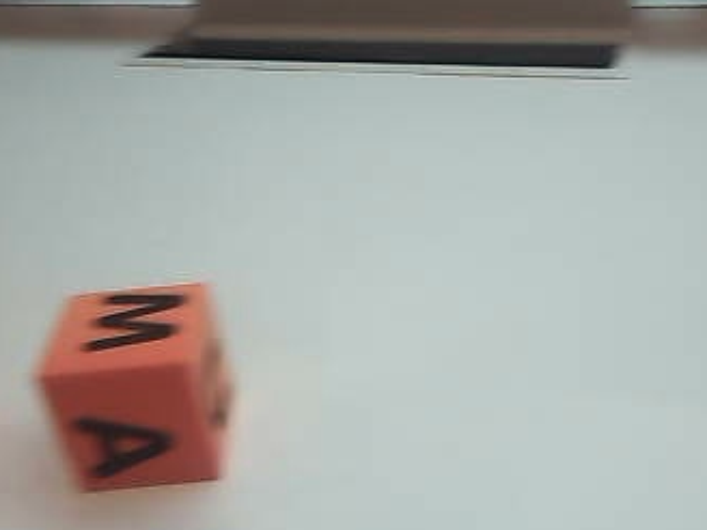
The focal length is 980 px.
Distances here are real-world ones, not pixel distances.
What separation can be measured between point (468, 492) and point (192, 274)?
0.202 metres

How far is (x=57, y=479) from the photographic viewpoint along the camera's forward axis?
0.351 m

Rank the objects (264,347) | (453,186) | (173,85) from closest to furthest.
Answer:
(264,347)
(453,186)
(173,85)

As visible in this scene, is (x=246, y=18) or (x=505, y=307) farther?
(x=246, y=18)

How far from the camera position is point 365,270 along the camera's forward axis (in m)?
0.454

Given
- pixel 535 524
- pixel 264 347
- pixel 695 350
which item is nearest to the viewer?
pixel 535 524

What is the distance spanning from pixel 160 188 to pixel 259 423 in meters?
0.237

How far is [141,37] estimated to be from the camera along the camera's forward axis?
843 millimetres

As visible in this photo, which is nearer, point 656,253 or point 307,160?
point 656,253

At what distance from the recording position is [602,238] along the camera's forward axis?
453 millimetres

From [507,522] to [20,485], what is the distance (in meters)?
0.172

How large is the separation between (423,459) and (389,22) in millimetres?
519

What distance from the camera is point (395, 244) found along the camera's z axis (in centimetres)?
47.1

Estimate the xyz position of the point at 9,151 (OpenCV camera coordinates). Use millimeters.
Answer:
(-219, -72, 640)

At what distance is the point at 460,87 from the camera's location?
649mm

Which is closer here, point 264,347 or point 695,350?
point 695,350

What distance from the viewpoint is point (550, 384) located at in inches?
14.24

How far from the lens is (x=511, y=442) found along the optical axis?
337 millimetres

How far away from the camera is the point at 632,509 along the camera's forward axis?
0.302m

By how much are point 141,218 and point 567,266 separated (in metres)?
0.231

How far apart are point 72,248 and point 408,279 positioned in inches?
7.15

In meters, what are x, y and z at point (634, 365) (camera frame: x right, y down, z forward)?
(0.106, 0.038, 0.366)

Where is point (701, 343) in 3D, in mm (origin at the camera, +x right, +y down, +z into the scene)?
(134, 30, 371)
